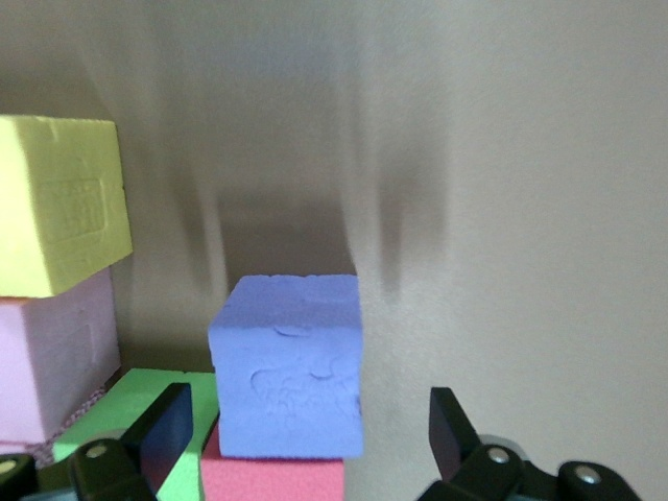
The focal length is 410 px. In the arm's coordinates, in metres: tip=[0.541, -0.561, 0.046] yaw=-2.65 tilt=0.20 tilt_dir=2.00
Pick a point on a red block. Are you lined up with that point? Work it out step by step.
Red block: pixel (271, 478)
Spot straight below the gripper: (311, 407)
Error right in the image: about -0.016 m
Error up in the image: about -0.023 m
Image right, in the arm's axes = (cos(yaw), sin(yaw)) = (cos(-2.65), sin(-2.65)) = (-0.882, -0.472)
Image up, in the arm's axes = (-sin(yaw), cos(yaw)) = (0.472, -0.882)
Move = error right * image right + error up * image up = -0.016 * (-0.882, -0.472) + (-0.023) * (0.472, -0.882) = (0.003, 0.028) m
Goal = tip + move = (0.541, -0.561) + (0.003, 0.028) = (0.544, -0.533) m
Length of the move = sqrt(0.003^2 + 0.028^2) = 0.028 m
Lined up (within 0.02 m)? 0.028 >= 0.02, so no
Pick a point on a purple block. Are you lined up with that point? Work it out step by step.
Purple block: pixel (287, 365)
Spot straight below the gripper: (311, 407)
Error right in the image: about -0.006 m
Error up in the image: about 0.031 m
Image right, in the arm's axes = (cos(yaw), sin(yaw)) = (cos(-2.65), sin(-2.65)) = (-0.882, -0.472)
Image up, in the arm's axes = (-sin(yaw), cos(yaw)) = (0.472, -0.882)
Move = error right * image right + error up * image up = -0.006 * (-0.882, -0.472) + 0.031 * (0.472, -0.882) = (0.020, -0.025) m
Goal = tip + move = (0.541, -0.561) + (0.020, -0.025) = (0.561, -0.586) m
Length of the move = sqrt(0.020^2 + (-0.025)^2) = 0.032 m
Lined up (within 0.02 m)? 0.032 >= 0.02, so no
